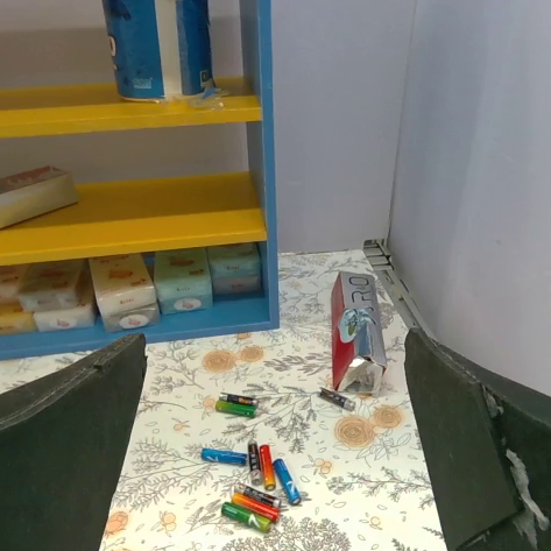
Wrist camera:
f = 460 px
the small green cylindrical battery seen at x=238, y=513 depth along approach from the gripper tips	1.8 cm.
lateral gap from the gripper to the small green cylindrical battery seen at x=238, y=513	Left: 3.3 cm.
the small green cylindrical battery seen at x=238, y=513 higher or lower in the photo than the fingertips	Lower.
